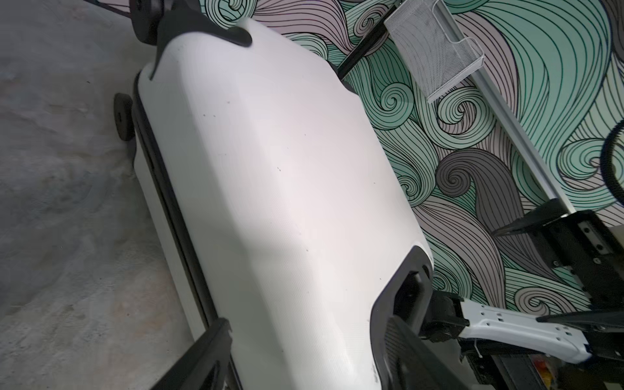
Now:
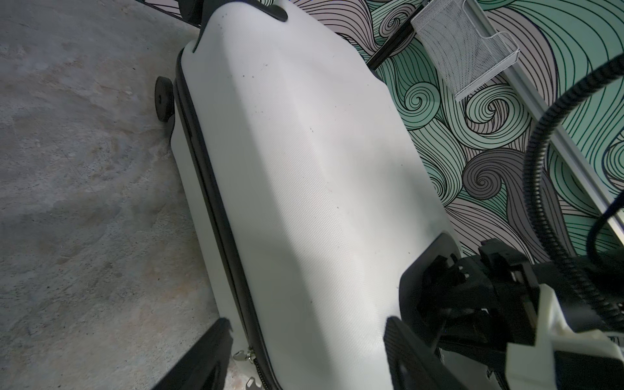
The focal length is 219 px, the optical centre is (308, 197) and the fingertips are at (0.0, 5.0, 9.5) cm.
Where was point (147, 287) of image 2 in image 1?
[115, 326]
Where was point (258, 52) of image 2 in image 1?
[219, 88]
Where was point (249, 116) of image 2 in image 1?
[211, 161]
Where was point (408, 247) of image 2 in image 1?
[380, 271]
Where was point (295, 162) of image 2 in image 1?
[261, 208]
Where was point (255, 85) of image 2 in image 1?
[218, 125]
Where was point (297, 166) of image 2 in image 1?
[263, 212]
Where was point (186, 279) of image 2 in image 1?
[158, 310]
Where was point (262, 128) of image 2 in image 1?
[225, 173]
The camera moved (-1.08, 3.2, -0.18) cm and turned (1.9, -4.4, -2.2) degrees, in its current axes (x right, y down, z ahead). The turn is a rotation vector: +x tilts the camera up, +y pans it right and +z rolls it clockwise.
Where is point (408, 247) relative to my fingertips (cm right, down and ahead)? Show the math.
Match in image 1: (380, 271)
Lens distortion: small
With the camera's turn undone = (380, 271) rotated by (-1.9, 4.4, 2.2) degrees = (397, 285)
Disparity in y = 285 - 247 = 38 px
Pixels from centre = 285 - 197 = 88 px
Depth = (focal length * move down - pixels from centre * move ahead) / disparity = (219 * 3.2 - 88 * (-0.18)) / 38 = (700.8 - (-15.84)) / 38 = 716.64 / 38 = 18.9 cm
Right of the camera: about 8.6 cm
Down from the camera: about 4.1 cm
From the fingertips = (right, down, depth) - fingertips = (8.6, 4.1, 18.9) - (0.0, 5.0, 9.5) = (8.6, -0.9, 9.4) cm
Between the fingers? no
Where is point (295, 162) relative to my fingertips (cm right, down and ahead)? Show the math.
Match in image 1: (261, 208)
Lens distortion: small
With the camera's turn undone = (261, 208) rotated by (-1.9, 4.4, 2.2) degrees = (278, 214)
Disparity in y = 214 - 162 = 52 px
Pixels from centre = 214 - 197 = 17 px
Depth = (focal length * move down - pixels from centre * move ahead) / disparity = (219 * 3.2 - 17 * (-0.18)) / 52 = (700.8 - (-3.06)) / 52 = 703.86 / 52 = 13.5 cm
Right of the camera: about -0.8 cm
Down from the camera: about -2.0 cm
From the fingertips = (right, down, depth) - fingertips = (-0.8, -2.0, 13.5) - (0.0, 5.0, 9.5) = (-0.8, -7.0, 4.0) cm
Between the fingers? no
